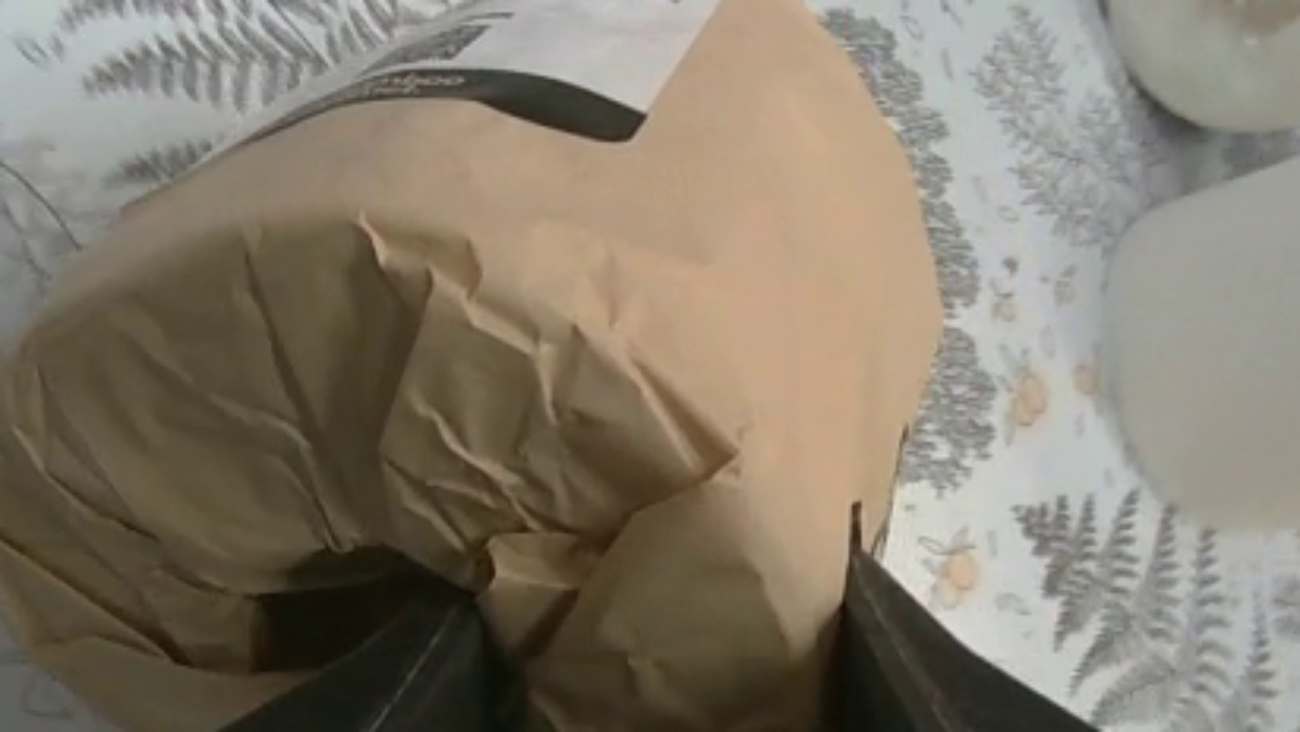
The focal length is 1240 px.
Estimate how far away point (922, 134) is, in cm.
34.3
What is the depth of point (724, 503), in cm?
11.0
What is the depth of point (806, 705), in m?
0.119
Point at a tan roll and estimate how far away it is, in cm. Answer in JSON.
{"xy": [462, 345], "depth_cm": 10.7}
